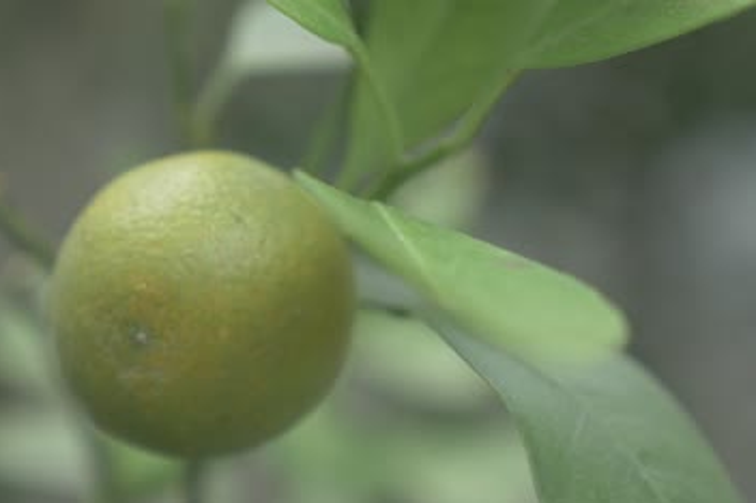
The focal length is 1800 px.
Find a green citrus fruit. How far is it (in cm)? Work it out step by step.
Position in the image: (200, 304)
Endpoints: (99, 426), (299, 190)
Apparent size = sqrt((299 - 99)^2 + (426 - 190)^2) = 309 px
Actual size: about 4.4 cm
Depth = focal length * actual size / apparent size = 1800 * 4.4 / 309 = 25.6 cm
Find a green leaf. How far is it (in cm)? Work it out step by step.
Position in the image: (482, 284)
Endpoints: (297, 177), (615, 349)
Apparent size = sqrt((615 - 297)^2 + (349 - 177)^2) = 362 px
Actual size: about 4.1 cm
Depth = focal length * actual size / apparent size = 1800 * 4.1 / 362 = 20.4 cm
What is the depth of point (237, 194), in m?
0.255
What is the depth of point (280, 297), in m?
0.250
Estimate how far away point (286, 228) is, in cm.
25.3
